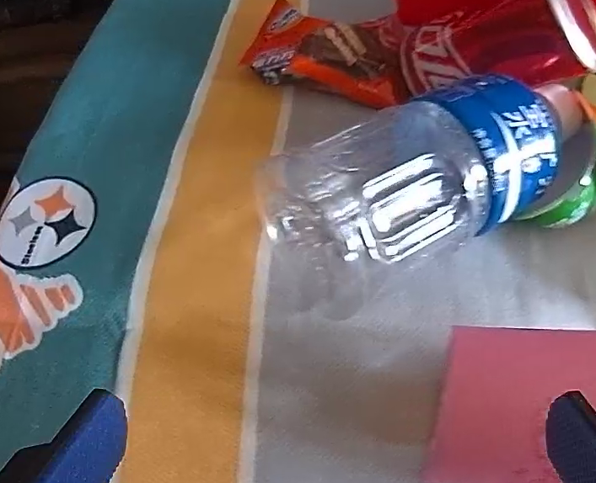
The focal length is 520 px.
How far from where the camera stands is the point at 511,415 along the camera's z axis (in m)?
0.136

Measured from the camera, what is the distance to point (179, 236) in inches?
9.33

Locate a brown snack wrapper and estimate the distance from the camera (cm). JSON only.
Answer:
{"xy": [324, 54], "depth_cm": 26.7}

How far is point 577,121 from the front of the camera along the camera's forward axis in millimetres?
206

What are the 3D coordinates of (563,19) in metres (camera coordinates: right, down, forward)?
(0.112, -0.097, 0.187)

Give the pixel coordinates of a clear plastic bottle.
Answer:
[392,180]

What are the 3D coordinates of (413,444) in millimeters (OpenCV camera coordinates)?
(42, 75, 178)

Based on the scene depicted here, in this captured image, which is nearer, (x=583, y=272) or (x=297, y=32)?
(x=583, y=272)

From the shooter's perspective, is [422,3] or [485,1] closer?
[485,1]

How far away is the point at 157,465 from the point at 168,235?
0.347 ft

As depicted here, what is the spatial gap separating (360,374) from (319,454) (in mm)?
36

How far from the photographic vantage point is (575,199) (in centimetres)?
20.5

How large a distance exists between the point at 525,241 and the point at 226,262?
0.455 feet

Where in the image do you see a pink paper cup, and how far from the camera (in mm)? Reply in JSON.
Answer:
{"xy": [511, 402], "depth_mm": 138}

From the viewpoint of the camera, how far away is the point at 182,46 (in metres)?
0.328

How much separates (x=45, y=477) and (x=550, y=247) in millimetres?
225

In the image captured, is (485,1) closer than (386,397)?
No

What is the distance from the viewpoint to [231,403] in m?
0.191

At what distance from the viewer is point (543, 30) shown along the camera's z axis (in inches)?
7.63

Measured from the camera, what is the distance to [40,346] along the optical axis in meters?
0.206
